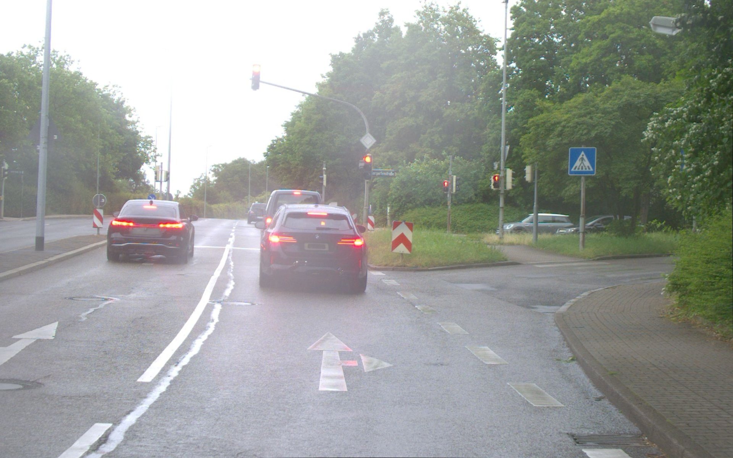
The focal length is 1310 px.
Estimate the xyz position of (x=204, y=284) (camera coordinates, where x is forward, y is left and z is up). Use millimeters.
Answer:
(22866, 2790, -1046)

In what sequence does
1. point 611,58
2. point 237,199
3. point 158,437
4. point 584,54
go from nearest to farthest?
1. point 158,437
2. point 237,199
3. point 584,54
4. point 611,58

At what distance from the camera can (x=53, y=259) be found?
27424 millimetres

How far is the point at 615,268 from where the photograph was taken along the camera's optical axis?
110 ft

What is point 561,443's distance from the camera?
888 cm

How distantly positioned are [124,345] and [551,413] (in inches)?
218

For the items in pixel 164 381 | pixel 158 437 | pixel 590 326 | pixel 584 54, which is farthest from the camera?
pixel 584 54

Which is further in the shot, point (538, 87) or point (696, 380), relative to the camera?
point (538, 87)

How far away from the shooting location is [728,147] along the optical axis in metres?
19.7

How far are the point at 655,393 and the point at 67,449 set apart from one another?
4.88 m

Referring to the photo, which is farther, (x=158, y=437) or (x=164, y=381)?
(x=164, y=381)

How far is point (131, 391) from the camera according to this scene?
10746 mm

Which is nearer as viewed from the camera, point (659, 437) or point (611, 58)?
point (659, 437)

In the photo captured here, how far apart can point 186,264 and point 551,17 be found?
162 ft

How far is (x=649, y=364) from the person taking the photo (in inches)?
505

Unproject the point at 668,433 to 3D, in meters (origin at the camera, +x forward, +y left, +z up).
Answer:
(8.65, -2.01, -1.37)

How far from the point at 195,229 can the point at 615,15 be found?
42706mm

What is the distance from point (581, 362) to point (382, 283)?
11936mm

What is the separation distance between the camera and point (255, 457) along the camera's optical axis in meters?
8.17

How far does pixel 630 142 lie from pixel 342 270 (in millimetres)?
21666

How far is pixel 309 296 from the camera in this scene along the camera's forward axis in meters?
21.8

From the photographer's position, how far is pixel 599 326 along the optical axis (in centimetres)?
1750

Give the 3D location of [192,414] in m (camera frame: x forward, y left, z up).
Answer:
(9.66, 1.26, -1.40)
